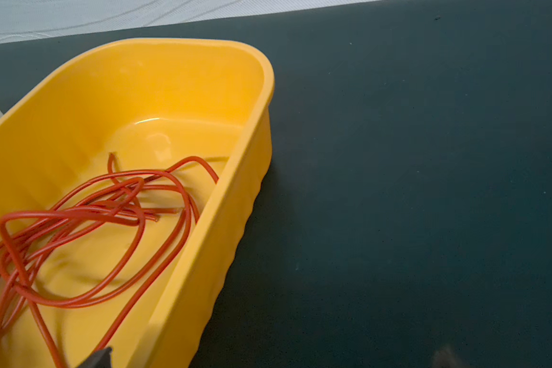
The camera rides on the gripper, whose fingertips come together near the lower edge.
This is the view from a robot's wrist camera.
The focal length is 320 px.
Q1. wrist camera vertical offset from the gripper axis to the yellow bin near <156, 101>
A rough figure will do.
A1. up: 30 millimetres

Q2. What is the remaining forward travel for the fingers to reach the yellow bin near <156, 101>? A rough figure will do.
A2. 184 millimetres

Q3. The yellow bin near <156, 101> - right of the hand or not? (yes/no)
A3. no

